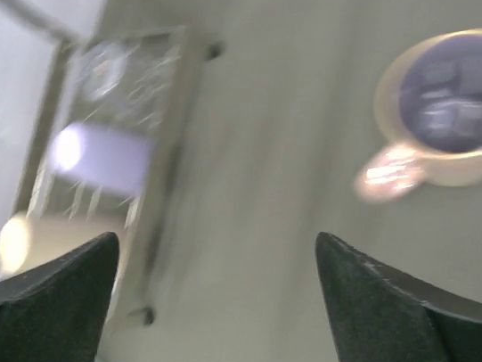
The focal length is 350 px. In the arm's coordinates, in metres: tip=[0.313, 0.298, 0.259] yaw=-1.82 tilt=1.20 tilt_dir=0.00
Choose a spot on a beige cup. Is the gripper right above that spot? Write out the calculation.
Beige cup: at (442, 105)
Going straight down, the gripper lands at: (348, 263)
Gap right in the picture ≈ 0.101 m
Gap up in the picture ≈ 0.143 m
Picture right, in the arm's axes = (cos(yaw), sin(yaw)) = (cos(-1.82), sin(-1.82)) = (-0.247, -0.969)
Picture up, in the arm's axes = (-sin(yaw), cos(yaw)) = (0.969, -0.247)
Move = gap right · picture right + gap up · picture up = 0.101 · (-0.247, -0.969) + 0.143 · (0.969, -0.247) = (0.114, -0.133) m
New position = tip + move = (0.313, 0.298) + (0.114, -0.133) = (0.427, 0.165) m
Length of the move = √(0.114² + (-0.133)²) = 0.175 m
Lined up (within 0.02 m)? 0.175 ≥ 0.02, so no
